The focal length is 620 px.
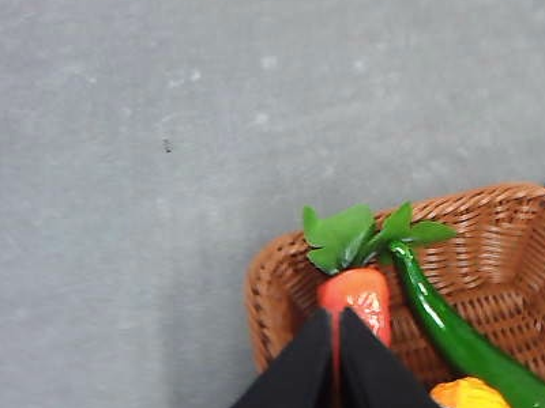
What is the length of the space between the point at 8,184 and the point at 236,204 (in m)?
0.18

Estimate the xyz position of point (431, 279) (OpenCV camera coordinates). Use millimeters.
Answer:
(97, 47, 374)

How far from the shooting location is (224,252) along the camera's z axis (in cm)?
43.8

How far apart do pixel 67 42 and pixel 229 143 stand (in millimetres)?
221

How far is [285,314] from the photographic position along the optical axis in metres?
0.34

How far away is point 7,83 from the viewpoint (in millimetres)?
585

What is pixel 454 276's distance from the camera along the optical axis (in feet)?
1.24

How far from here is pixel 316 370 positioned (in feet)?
0.32

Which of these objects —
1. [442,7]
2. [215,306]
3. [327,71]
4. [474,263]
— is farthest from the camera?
[442,7]

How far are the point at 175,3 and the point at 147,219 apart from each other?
27.8cm

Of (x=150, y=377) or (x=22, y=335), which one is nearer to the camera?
(x=150, y=377)

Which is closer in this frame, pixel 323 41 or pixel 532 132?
pixel 532 132

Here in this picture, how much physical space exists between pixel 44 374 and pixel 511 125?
375 millimetres

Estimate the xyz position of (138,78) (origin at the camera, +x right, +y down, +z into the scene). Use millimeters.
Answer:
(-119, -113, 569)

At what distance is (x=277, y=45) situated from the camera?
57.8cm

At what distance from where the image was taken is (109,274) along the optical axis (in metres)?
0.44

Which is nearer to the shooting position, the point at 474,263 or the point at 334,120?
the point at 474,263

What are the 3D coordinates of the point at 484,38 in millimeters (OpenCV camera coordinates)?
(195, -153, 549)

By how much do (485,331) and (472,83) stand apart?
240 mm

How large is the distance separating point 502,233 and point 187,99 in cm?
29.8

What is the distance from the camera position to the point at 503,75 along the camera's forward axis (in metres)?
0.52

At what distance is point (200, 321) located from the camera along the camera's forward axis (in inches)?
16.03

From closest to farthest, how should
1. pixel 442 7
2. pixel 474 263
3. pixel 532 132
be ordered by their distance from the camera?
1. pixel 474 263
2. pixel 532 132
3. pixel 442 7
